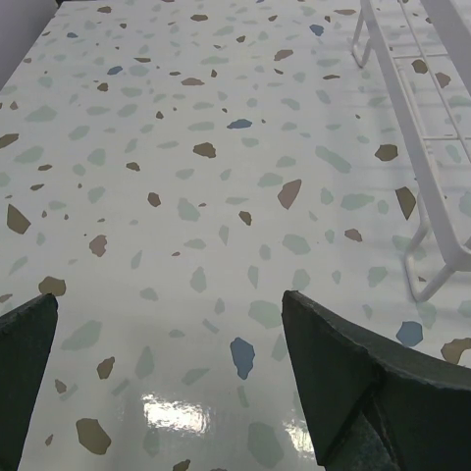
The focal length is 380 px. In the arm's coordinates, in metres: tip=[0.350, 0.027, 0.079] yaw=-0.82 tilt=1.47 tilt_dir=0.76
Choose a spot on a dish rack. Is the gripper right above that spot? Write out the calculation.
Dish rack: at (465, 51)
Where the gripper would land: (191, 360)
Error right in the picture ≈ 0.130 m
Error up in the picture ≈ 0.089 m
Picture right, in the arm's axes = (cos(yaw), sin(yaw)) = (cos(-0.82), sin(-0.82)) = (0.682, -0.731)
Picture up, in the arm's axes = (-sin(yaw), cos(yaw)) = (0.731, 0.682)
Move = error right × picture right + error up × picture up = 0.130 × (0.682, -0.731) + 0.089 × (0.731, 0.682) = (0.154, -0.034) m
Target = tip + move = (0.350, 0.027) + (0.154, -0.034) = (0.504, -0.007) m
Distance to move = √(0.154² + (-0.034)²) = 0.158 m
Lined up (within 0.02 m)? 0.158 ≥ 0.02, so no
